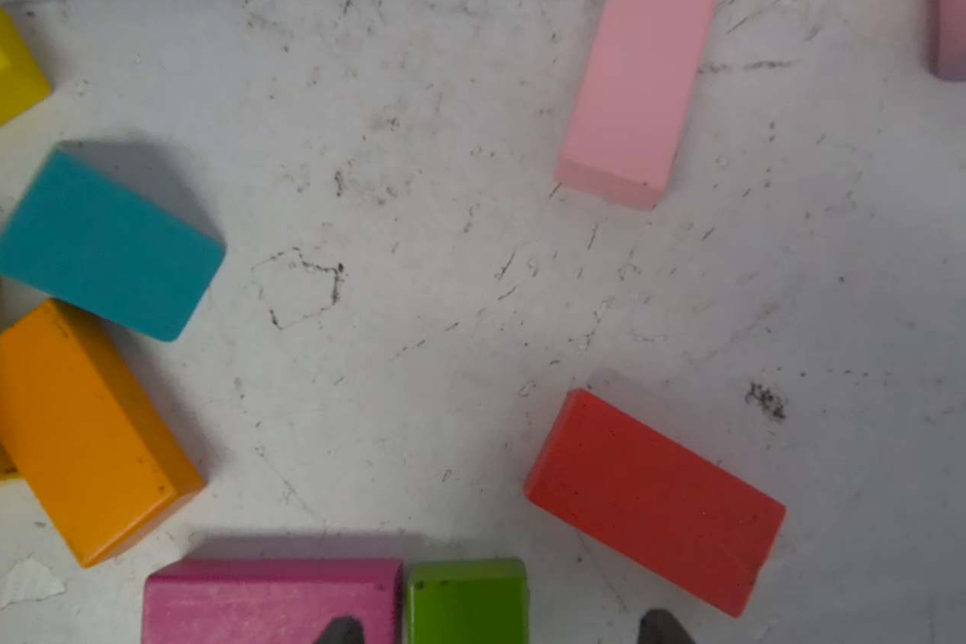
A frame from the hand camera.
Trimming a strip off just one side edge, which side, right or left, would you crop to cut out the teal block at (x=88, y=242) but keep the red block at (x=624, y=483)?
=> Left
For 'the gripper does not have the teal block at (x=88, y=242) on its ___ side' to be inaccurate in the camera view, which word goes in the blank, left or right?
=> Left
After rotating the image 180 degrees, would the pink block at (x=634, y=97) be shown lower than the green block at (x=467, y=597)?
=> Yes
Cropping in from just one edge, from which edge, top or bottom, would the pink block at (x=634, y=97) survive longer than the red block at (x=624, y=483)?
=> Bottom
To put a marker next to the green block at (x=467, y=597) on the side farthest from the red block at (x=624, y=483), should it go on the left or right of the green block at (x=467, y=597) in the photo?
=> Left
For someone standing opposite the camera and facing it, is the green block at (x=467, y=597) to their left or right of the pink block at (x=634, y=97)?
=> Right
